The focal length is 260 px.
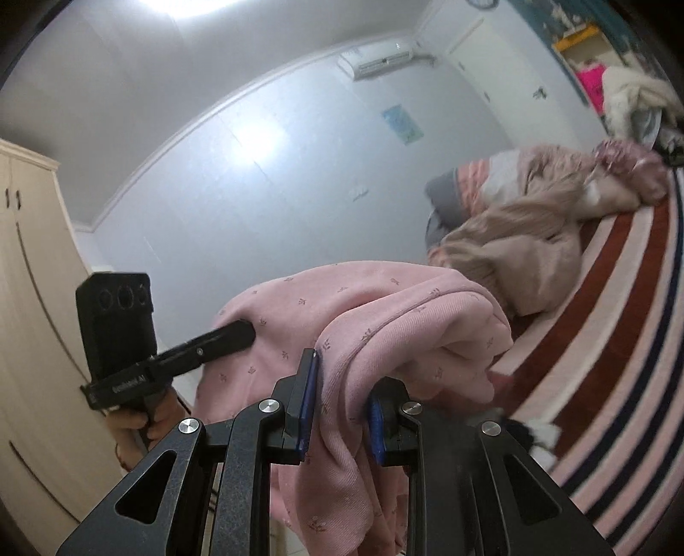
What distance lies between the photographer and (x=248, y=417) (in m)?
0.07

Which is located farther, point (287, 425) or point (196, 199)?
point (196, 199)

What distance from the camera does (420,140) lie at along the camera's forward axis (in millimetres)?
2234

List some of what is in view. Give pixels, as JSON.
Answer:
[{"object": "wardrobe", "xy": [34, 321]}, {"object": "striped blanket", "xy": [620, 341]}]

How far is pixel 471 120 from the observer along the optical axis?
230.7 centimetres

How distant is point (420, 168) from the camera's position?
2.26 m

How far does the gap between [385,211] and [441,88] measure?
182.8 centimetres

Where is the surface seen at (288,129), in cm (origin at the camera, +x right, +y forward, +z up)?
(-42.6, 201.3, 144.4)

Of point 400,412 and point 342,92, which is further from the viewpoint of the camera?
point 342,92

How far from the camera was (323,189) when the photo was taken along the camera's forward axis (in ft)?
6.97

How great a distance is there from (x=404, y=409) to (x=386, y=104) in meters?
2.86

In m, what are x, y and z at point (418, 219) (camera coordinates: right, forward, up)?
(0.760, 2.292, 0.663)

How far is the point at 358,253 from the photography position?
222.6cm

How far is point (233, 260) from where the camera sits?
6.739 ft

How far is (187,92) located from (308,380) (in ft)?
9.78

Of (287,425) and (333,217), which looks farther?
(333,217)

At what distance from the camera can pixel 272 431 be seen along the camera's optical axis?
7.1 centimetres

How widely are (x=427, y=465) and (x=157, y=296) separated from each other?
250.2 cm
